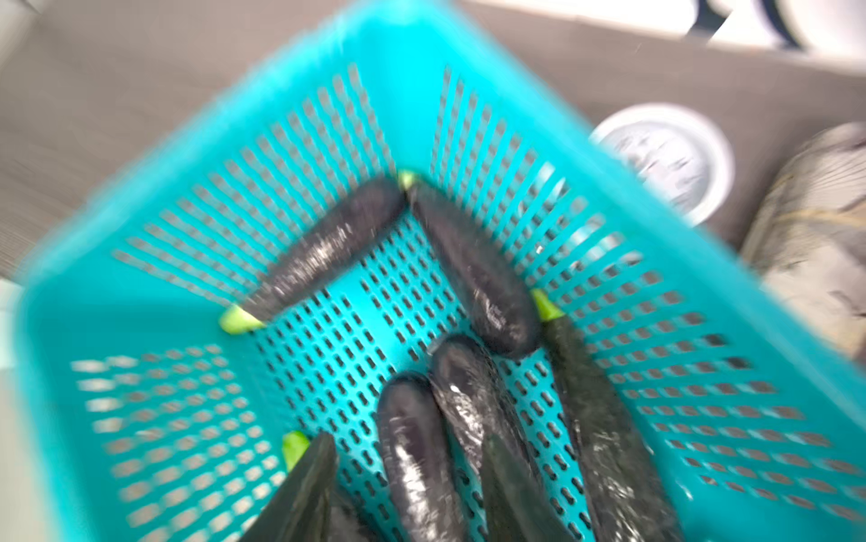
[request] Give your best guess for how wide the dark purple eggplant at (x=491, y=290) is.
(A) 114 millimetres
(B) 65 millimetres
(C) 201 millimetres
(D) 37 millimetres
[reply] (D) 37 millimetres
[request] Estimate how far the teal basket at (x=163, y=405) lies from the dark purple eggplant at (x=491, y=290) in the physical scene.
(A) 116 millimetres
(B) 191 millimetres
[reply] (B) 191 millimetres
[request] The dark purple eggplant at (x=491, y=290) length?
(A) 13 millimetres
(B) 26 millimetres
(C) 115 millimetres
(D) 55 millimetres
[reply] (C) 115 millimetres
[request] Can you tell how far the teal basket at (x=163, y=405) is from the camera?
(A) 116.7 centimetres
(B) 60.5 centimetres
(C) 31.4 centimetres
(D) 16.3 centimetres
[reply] (D) 16.3 centimetres
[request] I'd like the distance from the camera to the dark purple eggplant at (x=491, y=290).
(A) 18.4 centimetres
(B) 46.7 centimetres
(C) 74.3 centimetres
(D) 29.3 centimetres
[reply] (A) 18.4 centimetres
